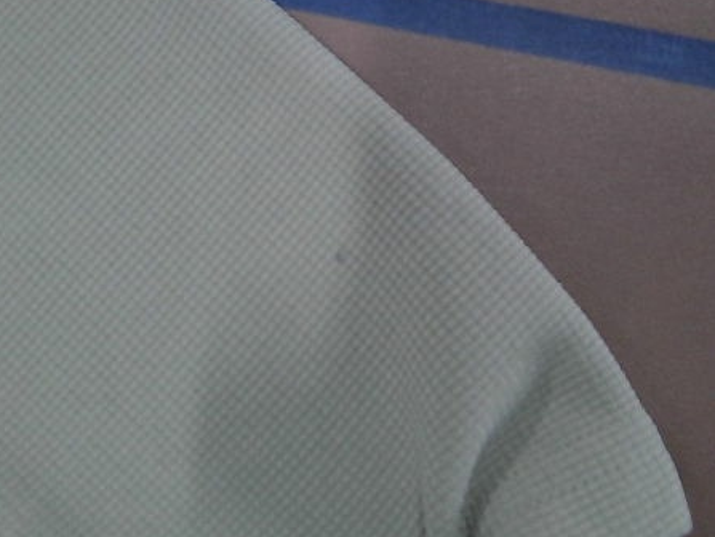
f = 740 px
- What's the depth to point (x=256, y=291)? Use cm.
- The depth is 16.1 cm.
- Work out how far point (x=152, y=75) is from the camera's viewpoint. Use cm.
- It's roughly 16.5 cm from the lens.
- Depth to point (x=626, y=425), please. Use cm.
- About 14.8 cm.
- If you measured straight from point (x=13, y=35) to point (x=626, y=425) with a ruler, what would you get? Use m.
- That's roughly 0.158 m.
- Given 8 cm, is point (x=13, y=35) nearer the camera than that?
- no
